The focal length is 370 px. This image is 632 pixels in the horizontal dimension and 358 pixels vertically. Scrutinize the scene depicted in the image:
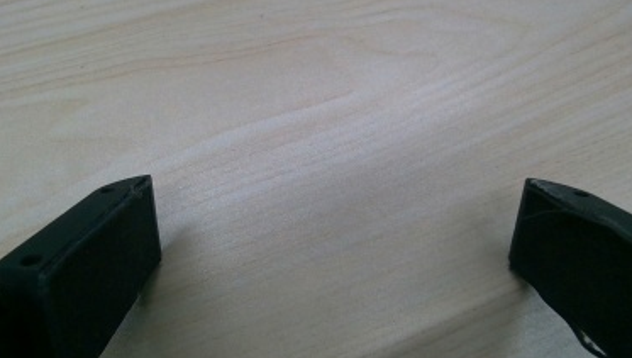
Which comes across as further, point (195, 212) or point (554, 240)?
point (195, 212)

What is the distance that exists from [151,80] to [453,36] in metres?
0.106

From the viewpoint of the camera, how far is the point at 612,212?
0.224ft

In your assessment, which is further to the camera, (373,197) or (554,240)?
(373,197)

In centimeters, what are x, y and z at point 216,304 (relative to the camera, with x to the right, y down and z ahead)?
(-2.5, 3.1, 9.0)

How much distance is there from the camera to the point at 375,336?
88 mm

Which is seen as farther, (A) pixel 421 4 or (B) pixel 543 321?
(A) pixel 421 4

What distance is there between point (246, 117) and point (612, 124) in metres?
0.113

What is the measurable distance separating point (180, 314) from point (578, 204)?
89 mm

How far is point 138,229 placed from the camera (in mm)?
75

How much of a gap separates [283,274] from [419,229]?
0.038 m

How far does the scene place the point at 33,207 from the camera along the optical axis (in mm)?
100

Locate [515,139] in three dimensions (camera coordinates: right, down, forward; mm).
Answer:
(60, -12, 113)

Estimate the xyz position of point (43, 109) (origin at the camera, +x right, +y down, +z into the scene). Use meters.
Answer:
(-0.088, -0.022, 0.114)

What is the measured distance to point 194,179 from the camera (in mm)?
105

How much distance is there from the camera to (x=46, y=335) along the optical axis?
54mm

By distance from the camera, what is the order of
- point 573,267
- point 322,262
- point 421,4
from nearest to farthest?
point 573,267, point 322,262, point 421,4

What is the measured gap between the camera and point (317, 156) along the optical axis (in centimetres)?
10.9

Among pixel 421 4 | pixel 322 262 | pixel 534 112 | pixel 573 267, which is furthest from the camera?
pixel 421 4

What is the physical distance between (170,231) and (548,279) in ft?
0.293

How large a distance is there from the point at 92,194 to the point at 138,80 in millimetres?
61

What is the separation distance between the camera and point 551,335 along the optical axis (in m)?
0.089

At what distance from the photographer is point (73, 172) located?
0.343ft
